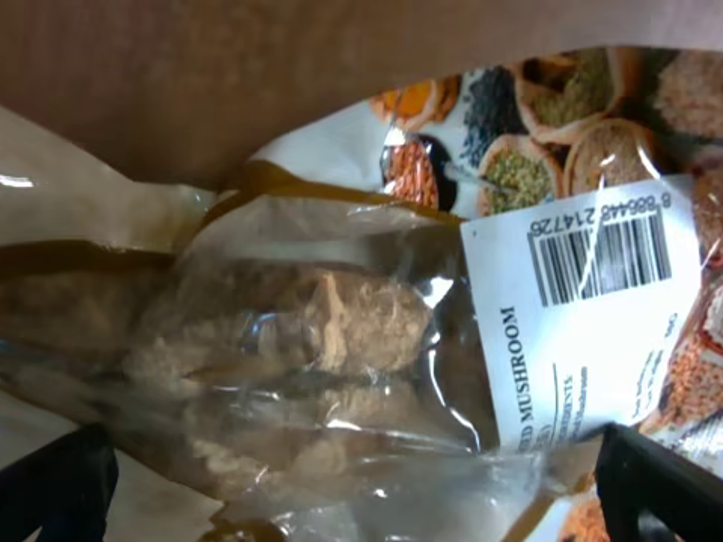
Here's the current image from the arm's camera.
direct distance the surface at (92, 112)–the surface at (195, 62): 30 mm
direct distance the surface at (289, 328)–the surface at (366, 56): 66 mm
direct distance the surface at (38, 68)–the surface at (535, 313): 132 mm
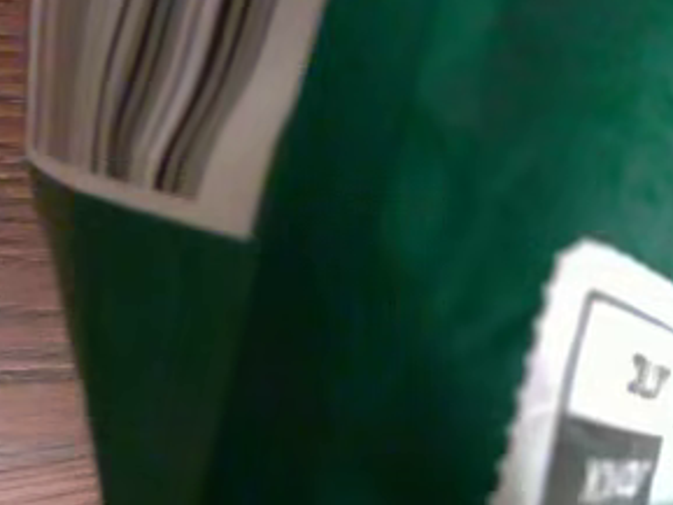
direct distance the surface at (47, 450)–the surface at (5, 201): 38 mm
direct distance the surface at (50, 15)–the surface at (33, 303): 39 mm
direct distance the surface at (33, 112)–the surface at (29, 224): 15 mm
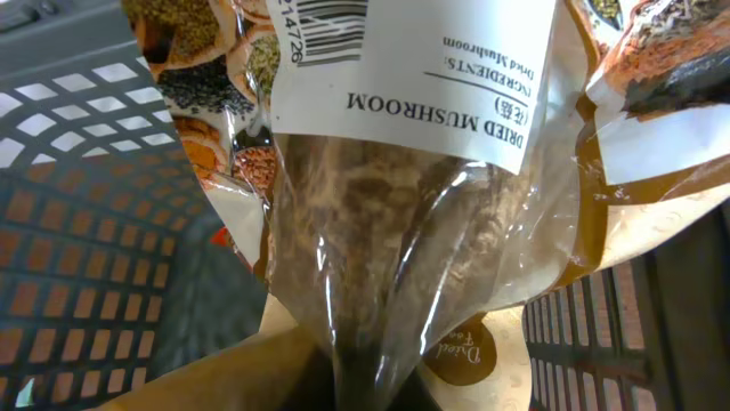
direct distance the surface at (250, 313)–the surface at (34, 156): 225 mm
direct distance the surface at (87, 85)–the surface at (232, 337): 255 mm
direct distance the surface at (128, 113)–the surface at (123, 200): 126 mm
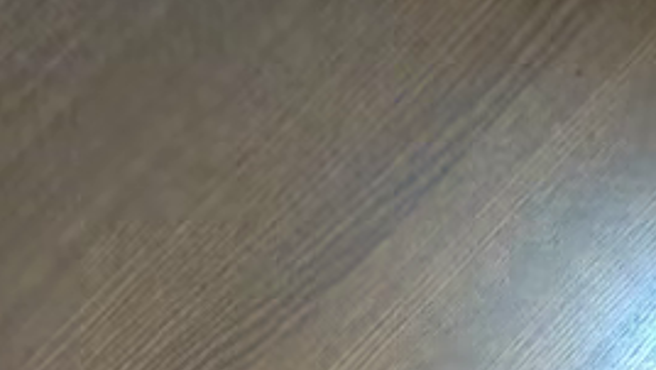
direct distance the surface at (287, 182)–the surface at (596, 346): 152 mm
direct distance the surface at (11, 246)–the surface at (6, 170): 31 mm
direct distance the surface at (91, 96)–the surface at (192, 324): 102 mm
